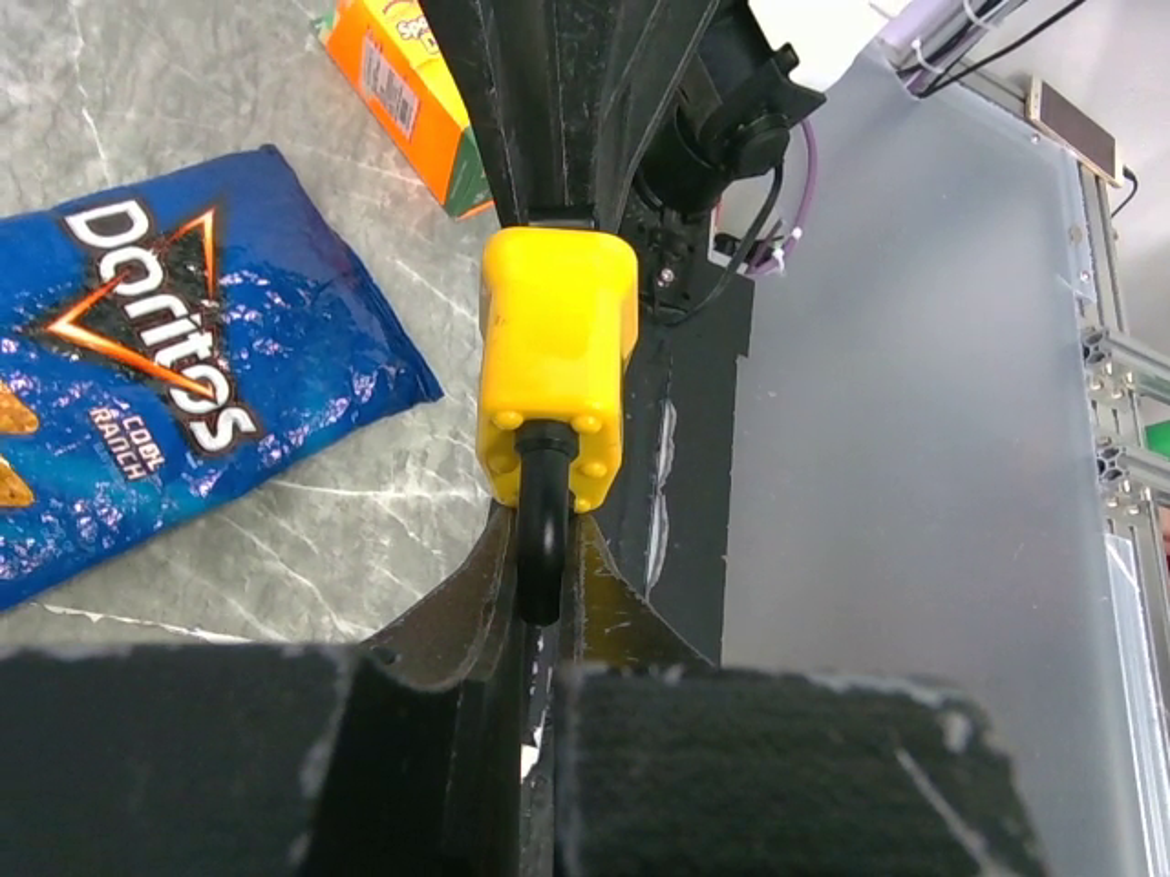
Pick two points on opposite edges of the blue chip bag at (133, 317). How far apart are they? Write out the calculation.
Actual size ≈ 16.0 cm
Edges: (78, 201), (222, 502)
Size in the image = √((222 - 78)² + (502 - 201)²) = 334 px
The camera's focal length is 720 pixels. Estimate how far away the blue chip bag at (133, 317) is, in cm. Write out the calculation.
Distance from the camera = focal length · actual size / size in the image = 720 · 16.0 / 334 = 34.5 cm
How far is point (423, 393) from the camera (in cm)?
37.8
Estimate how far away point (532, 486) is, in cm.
11.3
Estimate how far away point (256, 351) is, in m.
0.35
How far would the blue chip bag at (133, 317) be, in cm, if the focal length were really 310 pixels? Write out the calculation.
Distance from the camera = focal length · actual size / size in the image = 310 · 16.0 / 334 = 14.9 cm
